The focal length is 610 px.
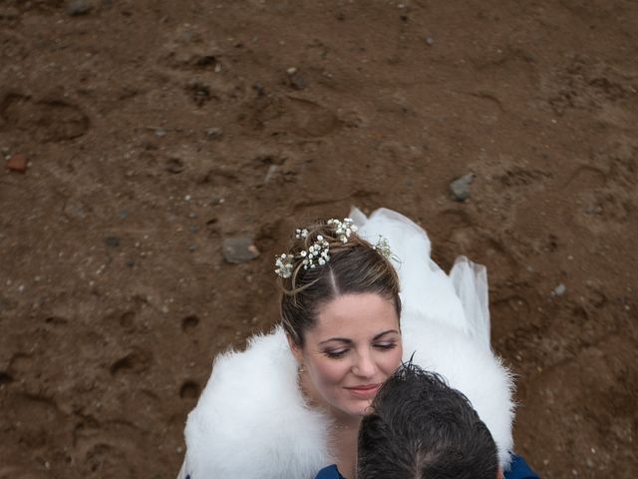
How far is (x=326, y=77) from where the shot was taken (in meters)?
4.01

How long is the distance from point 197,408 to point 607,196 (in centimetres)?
280

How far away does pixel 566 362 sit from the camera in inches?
130

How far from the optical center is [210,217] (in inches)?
141

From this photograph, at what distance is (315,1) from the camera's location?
434 cm

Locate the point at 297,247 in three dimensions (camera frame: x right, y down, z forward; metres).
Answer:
(-0.08, 0.03, 2.29)

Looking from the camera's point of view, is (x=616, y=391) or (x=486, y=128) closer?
(x=616, y=391)

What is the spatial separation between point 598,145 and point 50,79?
11.6 ft

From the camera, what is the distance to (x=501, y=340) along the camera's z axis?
131 inches

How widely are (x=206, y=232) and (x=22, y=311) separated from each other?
3.53ft

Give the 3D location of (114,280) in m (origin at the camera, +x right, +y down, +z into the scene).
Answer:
(-1.14, 0.23, 3.39)

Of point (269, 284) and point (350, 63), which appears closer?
point (269, 284)

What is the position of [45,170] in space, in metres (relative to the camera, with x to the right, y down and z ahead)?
(-1.64, -0.42, 3.65)

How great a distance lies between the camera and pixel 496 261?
139 inches

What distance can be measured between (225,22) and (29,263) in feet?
6.74

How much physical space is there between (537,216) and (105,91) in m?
2.82

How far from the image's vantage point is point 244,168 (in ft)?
12.2

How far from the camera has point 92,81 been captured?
3920mm

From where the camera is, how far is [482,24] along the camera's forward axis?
4293 millimetres

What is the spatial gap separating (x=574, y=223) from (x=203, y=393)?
2.46 meters

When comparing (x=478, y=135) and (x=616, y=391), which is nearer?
(x=616, y=391)
